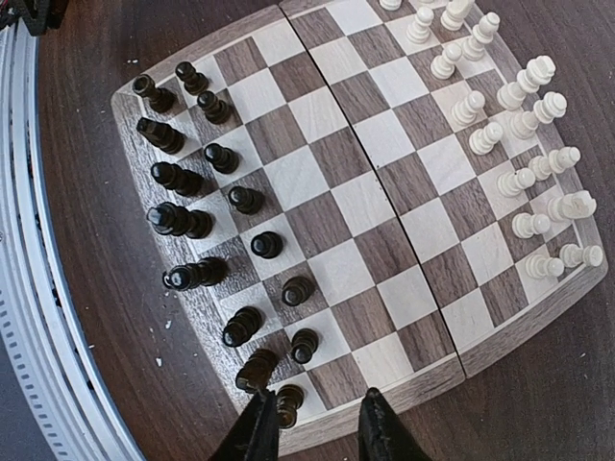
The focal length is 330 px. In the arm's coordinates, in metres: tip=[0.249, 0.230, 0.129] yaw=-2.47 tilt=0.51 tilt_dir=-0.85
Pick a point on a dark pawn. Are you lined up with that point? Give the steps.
Dark pawn: pixel (160, 98)
Going straight down, the gripper lands at: (322, 336)
Gap right in the picture ≈ -0.101 m
Gap up in the picture ≈ 0.149 m
Picture right, in the arm's axes = (cos(yaw), sin(yaw)) = (cos(-2.47), sin(-2.47)) = (-0.783, -0.622)
Picture up, in the arm's axes = (-sin(yaw), cos(yaw)) = (0.622, -0.783)
Move = gap right · picture right + gap up · picture up = -0.101 · (-0.783, -0.622) + 0.149 · (0.622, -0.783) = (0.172, -0.054) m
Target = tip + move = (0.249, 0.230) + (0.172, -0.054) = (0.421, 0.176) m
Length of the move = √(0.172² + (-0.054)²) = 0.180 m
Lined up (within 0.02 m)? 0.180 ≥ 0.02, so no
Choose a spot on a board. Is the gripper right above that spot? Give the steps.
Board: pixel (382, 206)
Going straight down, the gripper lands at: (322, 336)
Gap right in the picture ≈ 0.038 m
Gap up in the picture ≈ 0.075 m
Picture right, in the arm's axes = (cos(yaw), sin(yaw)) = (cos(-2.47), sin(-2.47)) = (-0.783, -0.622)
Picture up, in the arm's axes = (-sin(yaw), cos(yaw)) = (0.622, -0.783)
Move = gap right · picture right + gap up · picture up = 0.038 · (-0.783, -0.622) + 0.075 · (0.622, -0.783) = (0.017, -0.082) m
Target = tip + move = (0.249, 0.230) + (0.017, -0.082) = (0.266, 0.148) m
Length of the move = √(0.017² + (-0.082)²) = 0.084 m
Lined up (within 0.02 m)? 0.084 ≥ 0.02, so no
